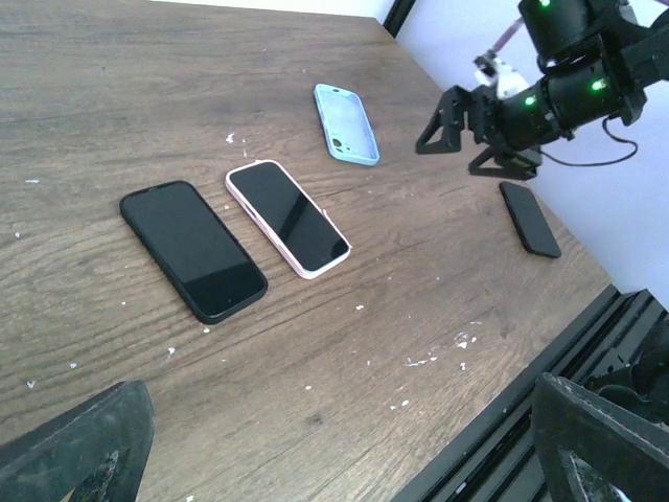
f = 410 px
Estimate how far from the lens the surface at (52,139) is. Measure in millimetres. roughly 398 mm
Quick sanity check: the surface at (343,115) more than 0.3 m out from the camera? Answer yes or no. yes
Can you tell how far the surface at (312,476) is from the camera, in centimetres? roughly 32.4 cm
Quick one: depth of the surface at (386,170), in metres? roughly 0.588 m
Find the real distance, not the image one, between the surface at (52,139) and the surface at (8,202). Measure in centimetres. roughly 8.5 cm
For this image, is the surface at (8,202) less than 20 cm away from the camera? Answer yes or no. no
